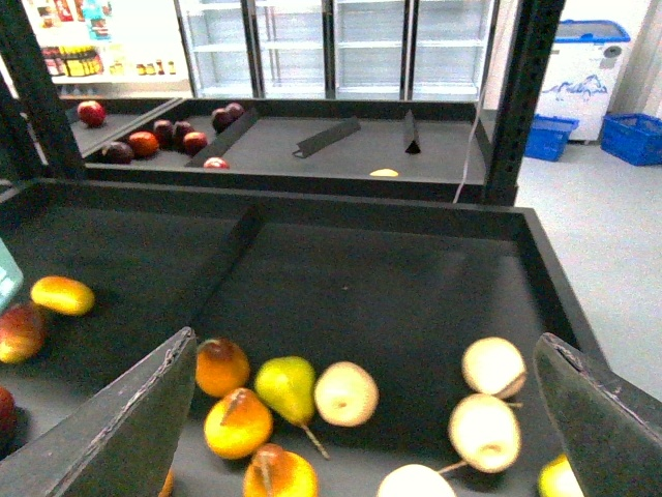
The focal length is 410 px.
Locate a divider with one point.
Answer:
[222,254]

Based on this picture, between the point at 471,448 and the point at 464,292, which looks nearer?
the point at 471,448

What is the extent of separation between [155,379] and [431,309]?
65.9 cm

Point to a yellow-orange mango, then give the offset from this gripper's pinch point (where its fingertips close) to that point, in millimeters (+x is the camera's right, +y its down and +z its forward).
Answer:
[62, 295], offset (-451, 47, 572)

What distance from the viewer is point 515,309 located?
69.6cm

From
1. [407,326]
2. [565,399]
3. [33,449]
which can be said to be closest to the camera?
[33,449]

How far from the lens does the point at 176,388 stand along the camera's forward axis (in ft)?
0.285

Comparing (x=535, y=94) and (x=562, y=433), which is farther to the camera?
(x=535, y=94)

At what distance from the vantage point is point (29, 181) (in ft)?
3.352

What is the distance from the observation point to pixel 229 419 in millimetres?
463

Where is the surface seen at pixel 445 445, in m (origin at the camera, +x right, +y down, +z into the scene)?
(0.141, 0.238, 0.507)

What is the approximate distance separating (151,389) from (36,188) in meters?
1.180

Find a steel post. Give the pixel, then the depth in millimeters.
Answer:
[512,98], 725 millimeters

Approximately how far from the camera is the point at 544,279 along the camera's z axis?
2.234 feet

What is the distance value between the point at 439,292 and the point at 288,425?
36.3 centimetres

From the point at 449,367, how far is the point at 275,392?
0.838 ft

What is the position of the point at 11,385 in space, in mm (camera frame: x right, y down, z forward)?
(-447, 185, 571)

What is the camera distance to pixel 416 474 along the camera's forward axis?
0.399 meters

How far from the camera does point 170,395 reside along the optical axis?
0.084 metres

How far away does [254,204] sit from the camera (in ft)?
3.077
